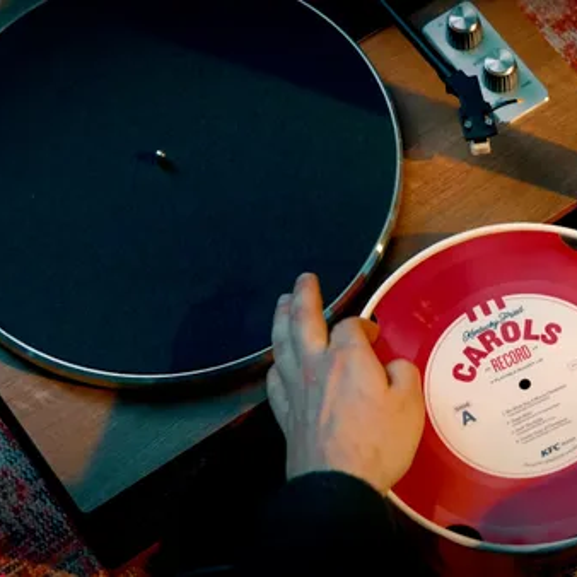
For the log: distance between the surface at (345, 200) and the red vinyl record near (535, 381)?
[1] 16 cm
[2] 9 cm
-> [1] 16 cm
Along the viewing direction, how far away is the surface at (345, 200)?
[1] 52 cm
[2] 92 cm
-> [2] 92 cm
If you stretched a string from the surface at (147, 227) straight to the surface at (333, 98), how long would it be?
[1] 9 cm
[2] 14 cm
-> [2] 14 cm
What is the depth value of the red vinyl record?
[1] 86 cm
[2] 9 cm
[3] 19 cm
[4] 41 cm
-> [1] 86 cm
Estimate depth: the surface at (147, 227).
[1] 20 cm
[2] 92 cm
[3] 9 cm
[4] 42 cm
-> [2] 92 cm
